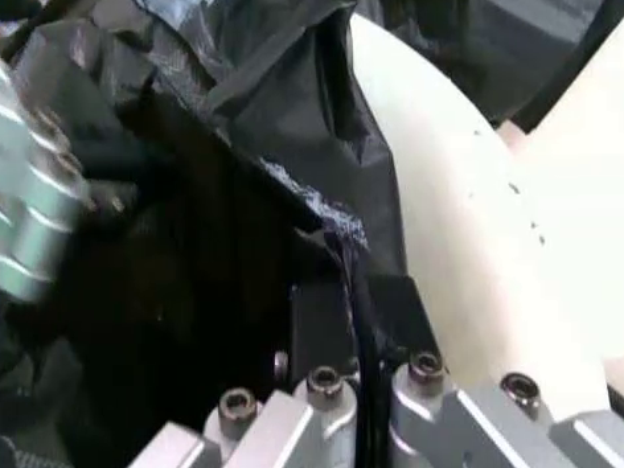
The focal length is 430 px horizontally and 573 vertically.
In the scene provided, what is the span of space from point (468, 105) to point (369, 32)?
0.066 m

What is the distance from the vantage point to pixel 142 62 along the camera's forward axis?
154 mm

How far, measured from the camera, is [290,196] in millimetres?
144

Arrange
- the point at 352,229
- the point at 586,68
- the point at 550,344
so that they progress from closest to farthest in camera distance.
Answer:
1. the point at 352,229
2. the point at 550,344
3. the point at 586,68

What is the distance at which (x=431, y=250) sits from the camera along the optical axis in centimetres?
26.9

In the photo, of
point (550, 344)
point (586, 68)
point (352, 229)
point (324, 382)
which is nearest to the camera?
point (324, 382)

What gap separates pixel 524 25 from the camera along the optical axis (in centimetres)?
29.6

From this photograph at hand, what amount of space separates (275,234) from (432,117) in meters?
0.150

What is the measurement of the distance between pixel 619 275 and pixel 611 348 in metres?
0.087

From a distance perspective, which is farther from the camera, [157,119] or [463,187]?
[463,187]

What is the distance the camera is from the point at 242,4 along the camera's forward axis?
0.533ft

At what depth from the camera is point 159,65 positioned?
0.510 ft

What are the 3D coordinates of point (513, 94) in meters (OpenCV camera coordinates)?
(0.151, -0.078, 0.332)

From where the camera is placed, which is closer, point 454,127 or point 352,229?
point 352,229

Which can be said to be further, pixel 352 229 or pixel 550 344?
pixel 550 344

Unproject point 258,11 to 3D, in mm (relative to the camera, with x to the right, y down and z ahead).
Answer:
(-20, -62, 163)

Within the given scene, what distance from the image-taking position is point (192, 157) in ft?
0.501

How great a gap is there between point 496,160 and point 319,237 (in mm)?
153

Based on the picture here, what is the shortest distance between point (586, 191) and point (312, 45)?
35.3cm

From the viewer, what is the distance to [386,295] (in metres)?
0.115

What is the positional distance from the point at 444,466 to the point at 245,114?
102 mm

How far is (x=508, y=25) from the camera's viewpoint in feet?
0.969

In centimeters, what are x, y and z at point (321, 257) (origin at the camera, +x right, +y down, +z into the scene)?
(0.3, 0.6, 14.0)
